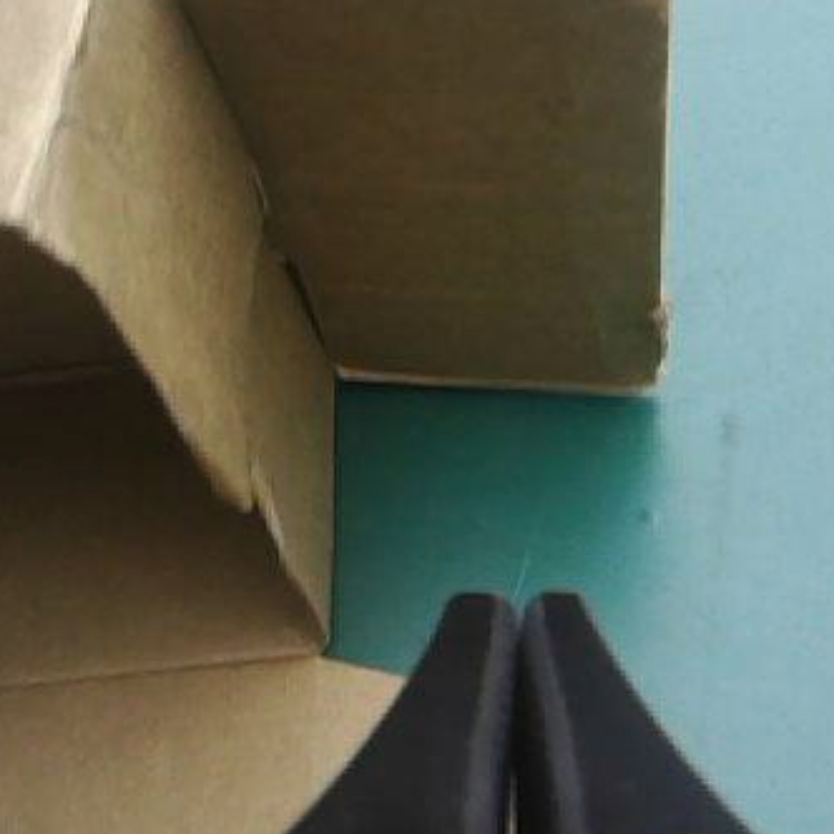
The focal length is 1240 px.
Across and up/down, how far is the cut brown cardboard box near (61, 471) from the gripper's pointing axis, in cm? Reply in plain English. In the tool frame, pointing the fingers straight at the cut brown cardboard box near (61, 471) calls for a shift of 13.3 centimeters to the left and 9.0 centimeters down.
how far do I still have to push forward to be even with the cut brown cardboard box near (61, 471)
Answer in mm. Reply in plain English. The cut brown cardboard box near (61, 471) lies ahead of the gripper tips, along the gripper axis, by 231 millimeters.
